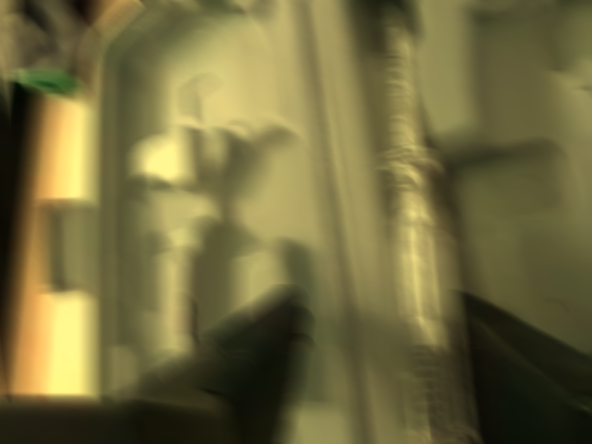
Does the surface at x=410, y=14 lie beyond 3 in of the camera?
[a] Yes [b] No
[a] Yes
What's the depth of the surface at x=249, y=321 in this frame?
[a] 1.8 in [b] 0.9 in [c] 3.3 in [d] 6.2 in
[c] 3.3 in
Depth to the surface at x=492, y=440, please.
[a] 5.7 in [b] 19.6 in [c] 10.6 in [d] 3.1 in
[d] 3.1 in
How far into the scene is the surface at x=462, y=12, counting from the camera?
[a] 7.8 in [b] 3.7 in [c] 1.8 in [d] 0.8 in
[b] 3.7 in
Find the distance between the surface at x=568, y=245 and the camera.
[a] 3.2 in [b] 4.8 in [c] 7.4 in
[a] 3.2 in
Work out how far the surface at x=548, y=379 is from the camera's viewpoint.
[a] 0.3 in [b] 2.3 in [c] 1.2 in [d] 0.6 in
[b] 2.3 in
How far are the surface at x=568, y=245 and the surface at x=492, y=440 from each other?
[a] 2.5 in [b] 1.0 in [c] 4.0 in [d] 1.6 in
[d] 1.6 in
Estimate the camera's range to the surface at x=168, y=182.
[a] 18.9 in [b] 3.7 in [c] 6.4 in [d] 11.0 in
[c] 6.4 in
